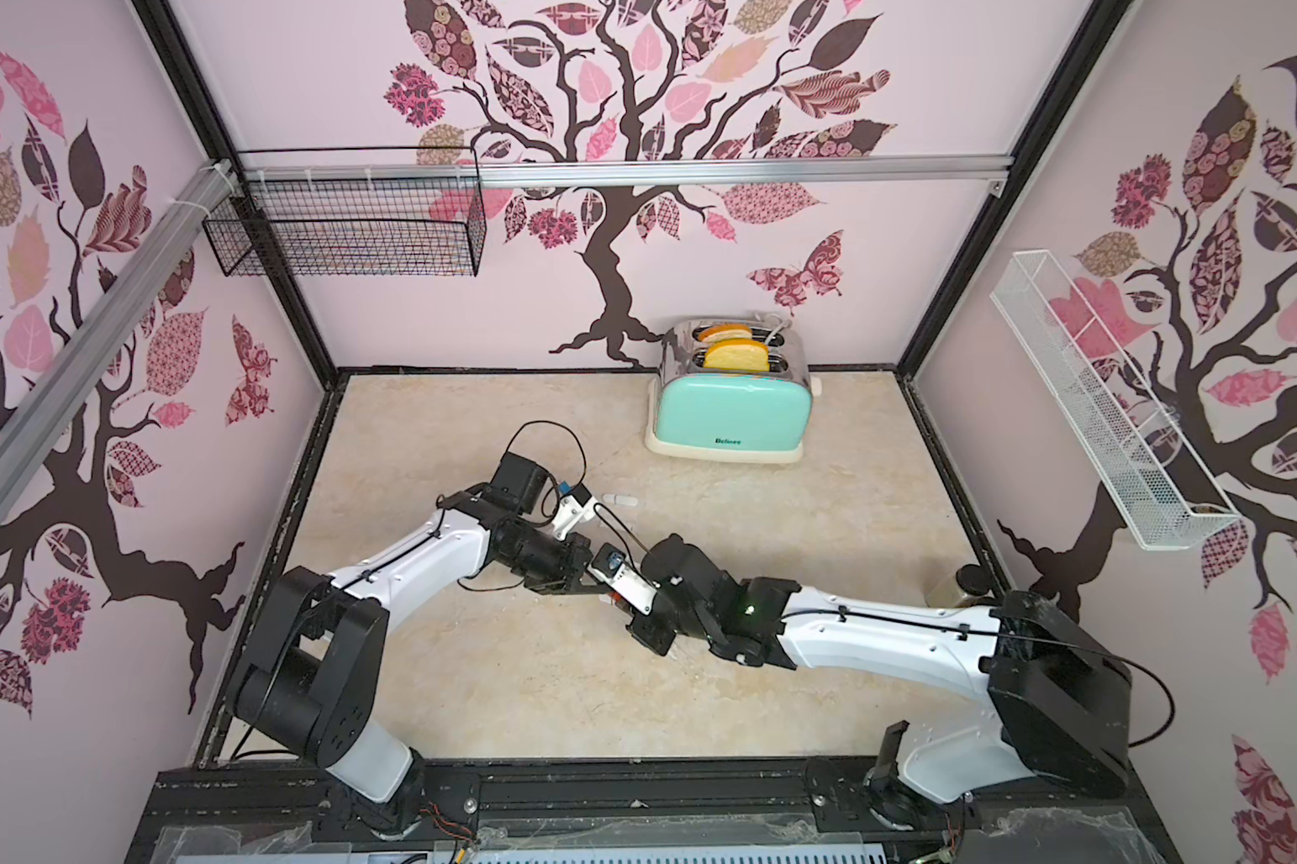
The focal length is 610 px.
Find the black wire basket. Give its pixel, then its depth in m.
(363, 211), 0.959 m
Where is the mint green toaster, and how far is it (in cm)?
(727, 389), 97.2 cm
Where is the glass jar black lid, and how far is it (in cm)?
(973, 578), 84.5 cm
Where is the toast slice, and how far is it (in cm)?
(738, 355), 98.2 cm
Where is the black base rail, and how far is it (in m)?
(1089, 845), 0.724 m
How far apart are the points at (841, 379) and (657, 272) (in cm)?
44.0
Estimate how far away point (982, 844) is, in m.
0.718
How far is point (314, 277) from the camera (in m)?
1.112
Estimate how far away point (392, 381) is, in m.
1.231
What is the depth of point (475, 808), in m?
0.746
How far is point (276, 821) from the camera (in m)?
0.747
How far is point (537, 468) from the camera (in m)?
0.756
